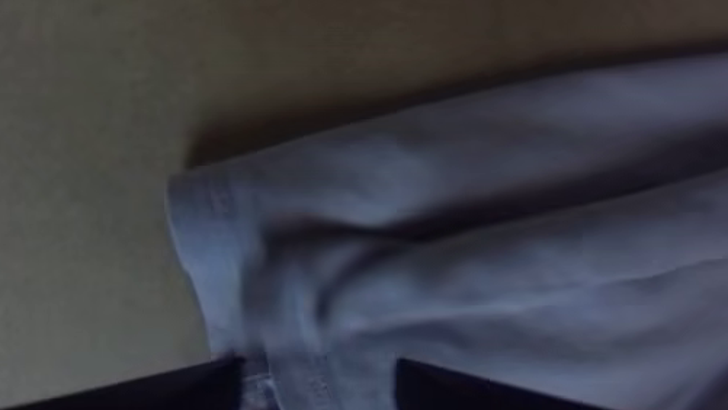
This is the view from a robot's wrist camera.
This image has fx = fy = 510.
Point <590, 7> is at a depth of 19 cm.
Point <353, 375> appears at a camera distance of 16 cm.
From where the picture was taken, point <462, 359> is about 17 cm away.
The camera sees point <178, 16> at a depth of 16 cm.
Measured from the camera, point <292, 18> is 17 cm away.
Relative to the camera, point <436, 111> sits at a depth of 17 cm.
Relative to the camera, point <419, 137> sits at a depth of 16 cm.
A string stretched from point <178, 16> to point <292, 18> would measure 4 cm.
